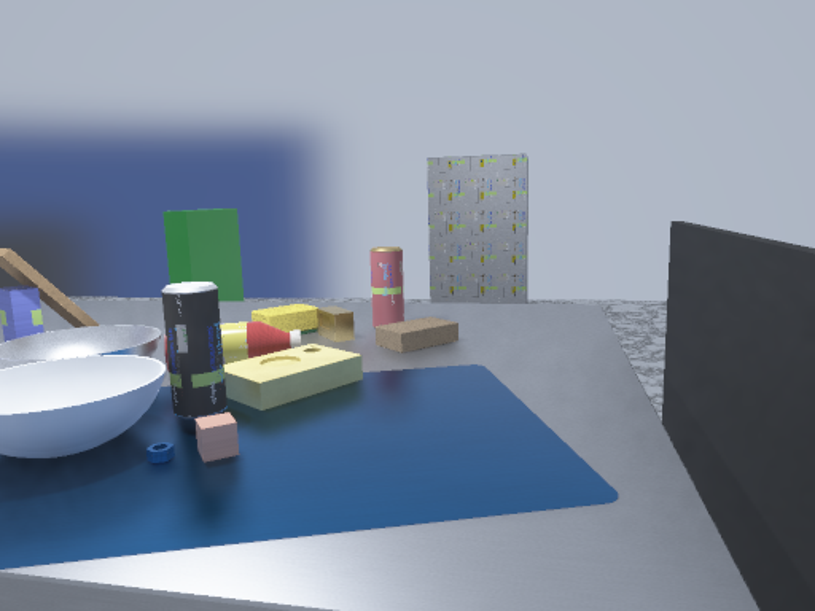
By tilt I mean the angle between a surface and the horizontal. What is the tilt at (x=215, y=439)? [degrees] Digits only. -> 90
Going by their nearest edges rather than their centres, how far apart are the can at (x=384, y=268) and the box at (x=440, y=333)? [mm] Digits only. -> 60
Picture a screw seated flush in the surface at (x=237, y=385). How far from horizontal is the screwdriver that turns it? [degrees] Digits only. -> 1
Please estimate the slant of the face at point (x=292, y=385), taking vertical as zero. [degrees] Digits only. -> 0
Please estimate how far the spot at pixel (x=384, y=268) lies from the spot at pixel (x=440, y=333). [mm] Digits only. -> 157
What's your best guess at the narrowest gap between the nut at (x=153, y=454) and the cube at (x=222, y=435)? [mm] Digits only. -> 20
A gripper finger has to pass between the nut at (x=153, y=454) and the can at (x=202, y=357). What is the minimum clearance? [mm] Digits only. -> 77
